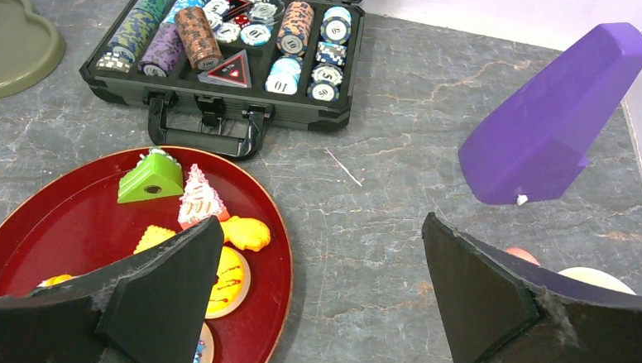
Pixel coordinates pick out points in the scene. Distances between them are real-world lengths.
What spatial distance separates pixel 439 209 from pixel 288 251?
18.3cm

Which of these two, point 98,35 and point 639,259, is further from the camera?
point 98,35

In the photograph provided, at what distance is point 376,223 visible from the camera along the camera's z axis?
0.399 m

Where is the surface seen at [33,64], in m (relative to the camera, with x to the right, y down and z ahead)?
(-0.391, -0.160, 0.489)

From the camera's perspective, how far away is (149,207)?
1.299 feet

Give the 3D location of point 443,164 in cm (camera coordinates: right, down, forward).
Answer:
(15.3, -2.1, 44.4)

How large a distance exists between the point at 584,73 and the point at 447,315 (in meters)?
0.278

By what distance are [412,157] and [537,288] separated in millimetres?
384

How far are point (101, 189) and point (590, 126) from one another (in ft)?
1.653

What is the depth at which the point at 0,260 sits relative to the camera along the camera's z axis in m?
0.354

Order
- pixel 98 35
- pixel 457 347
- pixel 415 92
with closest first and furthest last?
pixel 457 347 → pixel 415 92 → pixel 98 35

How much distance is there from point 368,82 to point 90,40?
0.420 meters

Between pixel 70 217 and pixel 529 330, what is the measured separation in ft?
1.457

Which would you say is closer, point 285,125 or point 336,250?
point 336,250

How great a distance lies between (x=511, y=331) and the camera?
80mm

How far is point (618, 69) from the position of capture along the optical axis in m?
0.272

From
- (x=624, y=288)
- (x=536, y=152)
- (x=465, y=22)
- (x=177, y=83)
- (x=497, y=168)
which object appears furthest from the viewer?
(x=465, y=22)

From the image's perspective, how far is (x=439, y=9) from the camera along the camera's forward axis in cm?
58.0

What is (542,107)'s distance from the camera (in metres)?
0.328

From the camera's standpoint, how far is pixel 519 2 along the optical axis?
54.4 cm

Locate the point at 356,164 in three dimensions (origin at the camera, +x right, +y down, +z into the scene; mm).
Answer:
(43, -20, 439)

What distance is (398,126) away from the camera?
47.2cm

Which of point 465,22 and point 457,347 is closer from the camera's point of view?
point 457,347
